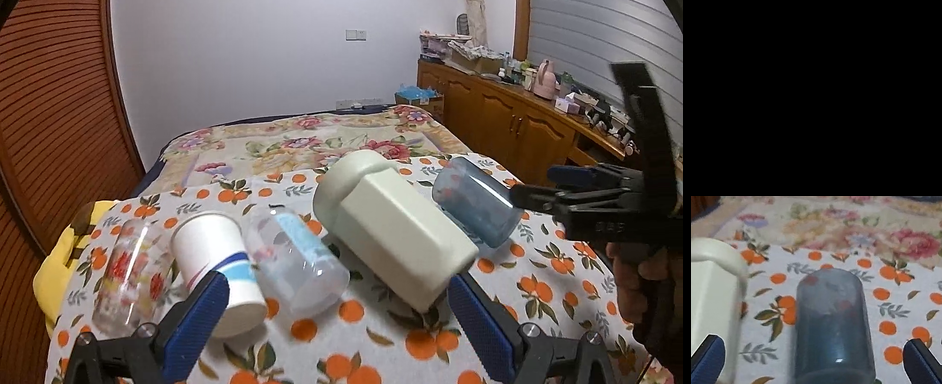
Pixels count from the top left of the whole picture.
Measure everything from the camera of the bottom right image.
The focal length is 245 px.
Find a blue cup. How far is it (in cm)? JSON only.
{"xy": [832, 333], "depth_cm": 17.4}
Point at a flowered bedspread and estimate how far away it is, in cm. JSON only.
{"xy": [860, 222], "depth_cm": 100.2}
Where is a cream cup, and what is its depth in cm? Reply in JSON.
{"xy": [701, 309], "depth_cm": 17.6}
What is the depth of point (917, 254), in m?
0.826
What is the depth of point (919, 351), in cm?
9.6
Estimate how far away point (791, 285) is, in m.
0.305
